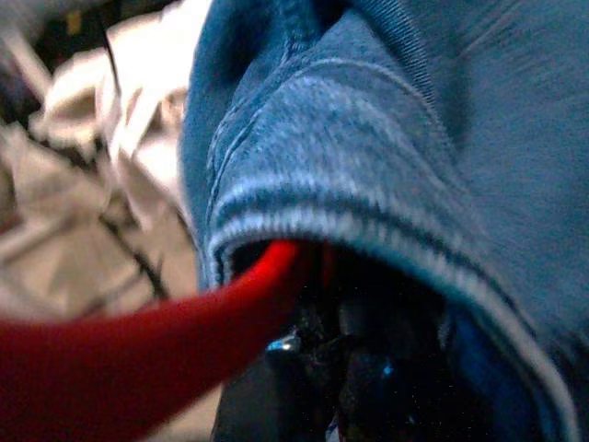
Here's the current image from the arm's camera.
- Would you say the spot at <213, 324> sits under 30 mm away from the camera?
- Nope
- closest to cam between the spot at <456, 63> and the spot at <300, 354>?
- The spot at <300, 354>
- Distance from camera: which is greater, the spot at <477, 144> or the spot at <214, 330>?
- The spot at <477, 144>
